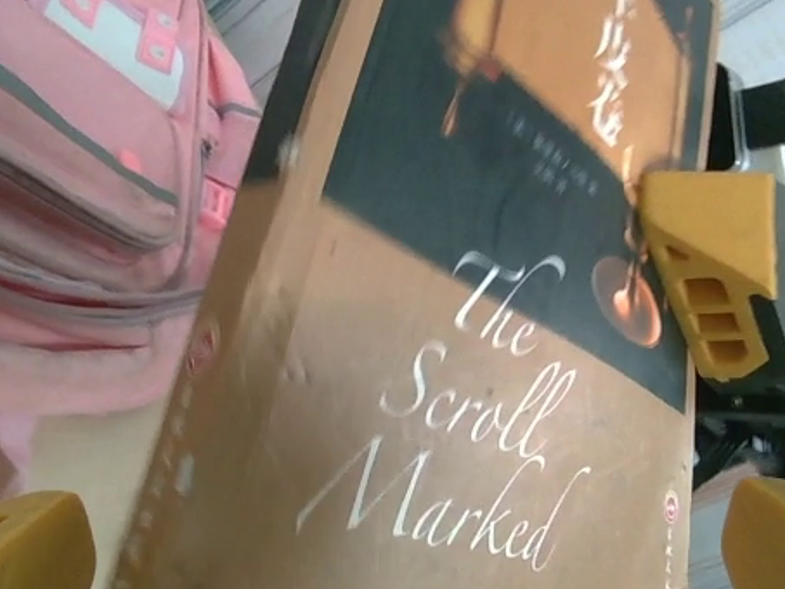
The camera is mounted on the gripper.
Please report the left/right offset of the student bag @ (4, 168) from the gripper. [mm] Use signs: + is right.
-180

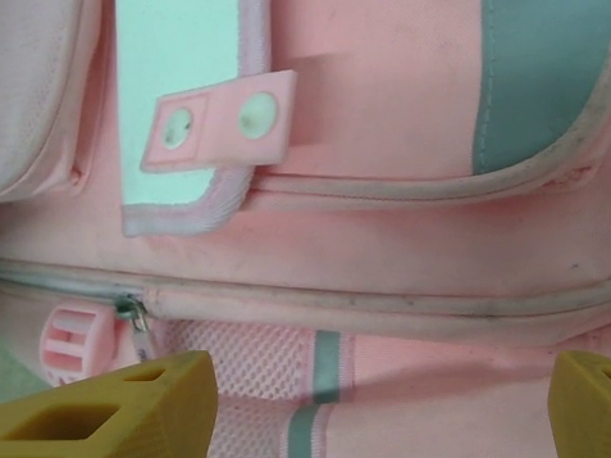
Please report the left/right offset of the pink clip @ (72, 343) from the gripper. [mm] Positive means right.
-123

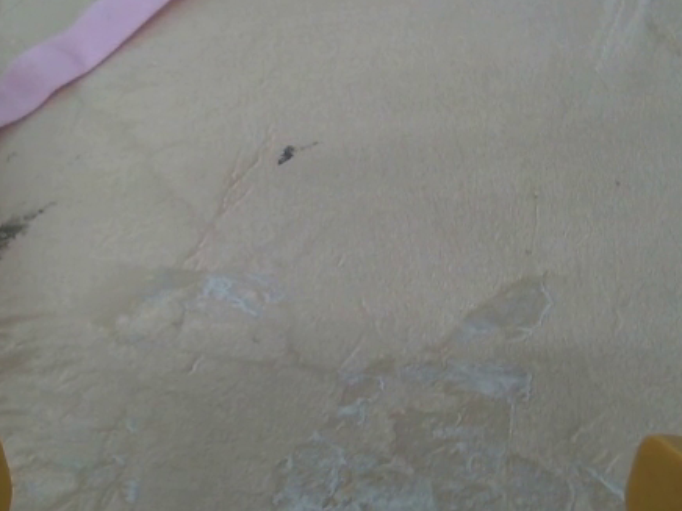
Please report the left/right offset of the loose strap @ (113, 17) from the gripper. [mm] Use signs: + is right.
-86

